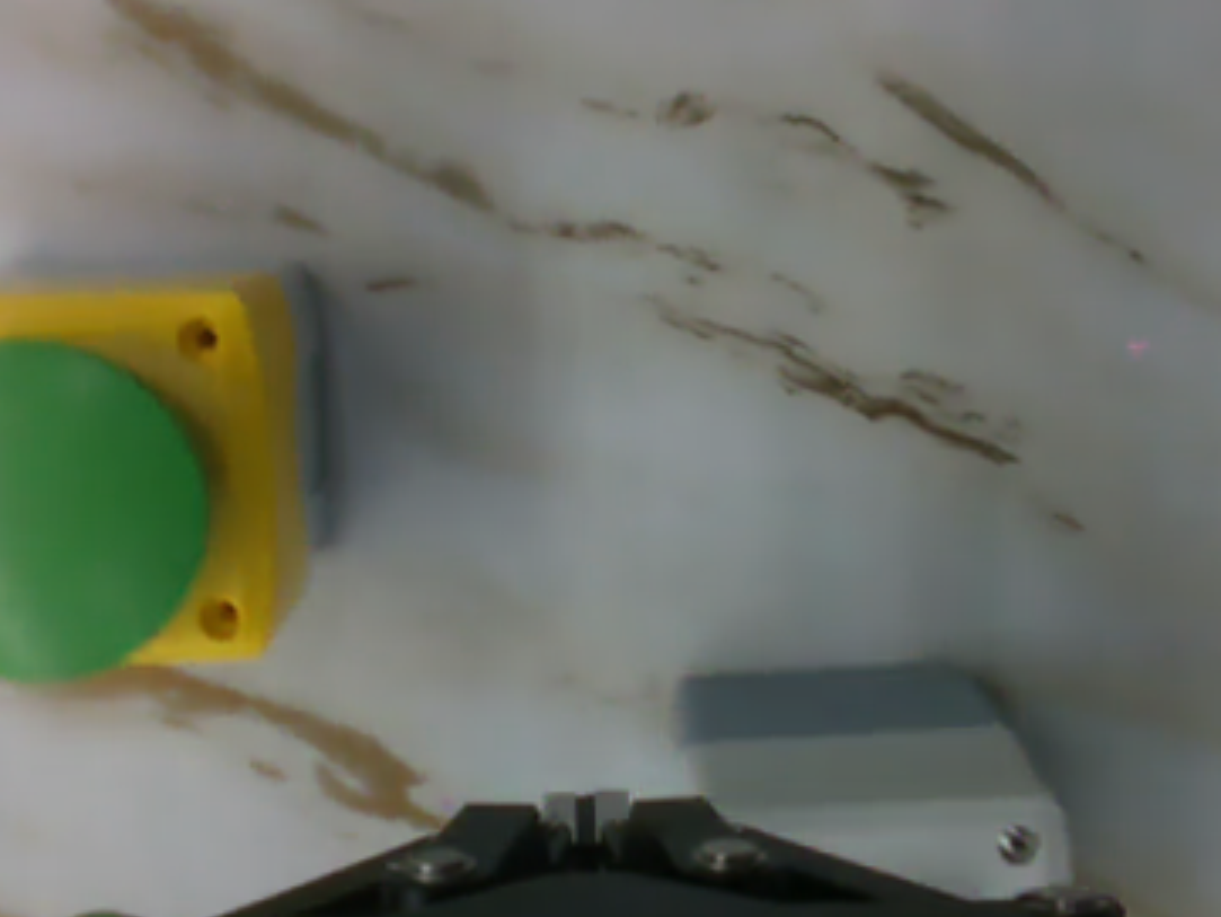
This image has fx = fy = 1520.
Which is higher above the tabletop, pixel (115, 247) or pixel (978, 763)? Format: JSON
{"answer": "pixel (978, 763)"}
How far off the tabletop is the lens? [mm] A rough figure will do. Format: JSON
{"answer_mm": 344}
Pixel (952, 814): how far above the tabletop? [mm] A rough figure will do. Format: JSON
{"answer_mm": 74}
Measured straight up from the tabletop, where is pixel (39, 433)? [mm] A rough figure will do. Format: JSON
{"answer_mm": 87}
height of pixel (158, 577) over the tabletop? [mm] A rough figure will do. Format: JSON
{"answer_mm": 85}
